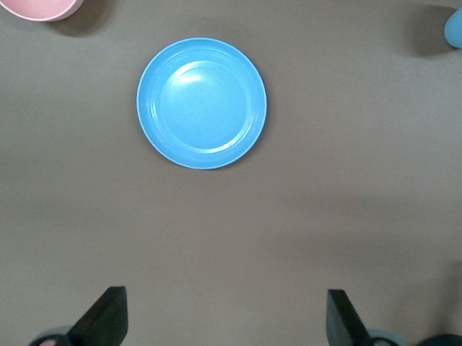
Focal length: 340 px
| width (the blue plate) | 198 millimeters |
